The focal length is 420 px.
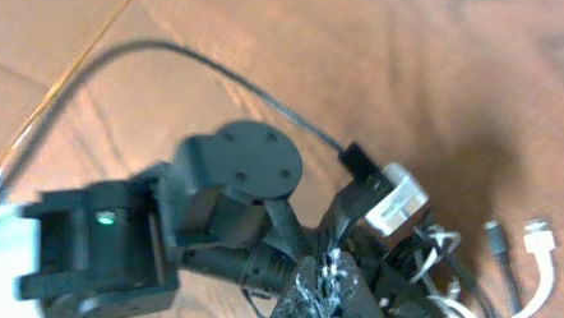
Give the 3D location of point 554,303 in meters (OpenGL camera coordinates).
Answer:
(0.207, -0.110, -0.299)

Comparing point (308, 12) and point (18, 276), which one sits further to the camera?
point (308, 12)

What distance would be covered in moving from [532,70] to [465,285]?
0.670 ft

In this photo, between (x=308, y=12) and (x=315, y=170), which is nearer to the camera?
(x=315, y=170)

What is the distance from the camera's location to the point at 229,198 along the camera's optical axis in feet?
0.72

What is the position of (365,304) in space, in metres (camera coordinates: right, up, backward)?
(0.015, -0.026, -0.073)

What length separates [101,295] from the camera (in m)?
0.23

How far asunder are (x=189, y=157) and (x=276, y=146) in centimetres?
5.5

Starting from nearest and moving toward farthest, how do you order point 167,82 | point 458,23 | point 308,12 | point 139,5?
point 458,23, point 308,12, point 167,82, point 139,5

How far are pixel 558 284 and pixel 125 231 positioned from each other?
31.1cm

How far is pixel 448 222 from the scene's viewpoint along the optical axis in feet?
1.19

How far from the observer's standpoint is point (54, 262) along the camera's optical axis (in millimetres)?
231

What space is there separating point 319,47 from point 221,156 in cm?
33.5

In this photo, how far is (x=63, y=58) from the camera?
2.787 feet

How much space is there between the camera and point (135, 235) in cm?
25.0

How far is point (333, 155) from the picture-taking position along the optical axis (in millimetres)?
452

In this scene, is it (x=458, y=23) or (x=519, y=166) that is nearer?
(x=519, y=166)

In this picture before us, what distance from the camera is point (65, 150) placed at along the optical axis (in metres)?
0.78

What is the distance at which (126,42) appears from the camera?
0.79 metres

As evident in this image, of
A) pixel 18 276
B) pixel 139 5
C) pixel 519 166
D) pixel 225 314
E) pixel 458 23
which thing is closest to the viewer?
pixel 18 276

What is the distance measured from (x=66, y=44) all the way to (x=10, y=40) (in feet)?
0.30

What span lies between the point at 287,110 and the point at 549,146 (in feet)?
0.93

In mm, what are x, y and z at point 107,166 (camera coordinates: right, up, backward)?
(-277, -12, -685)
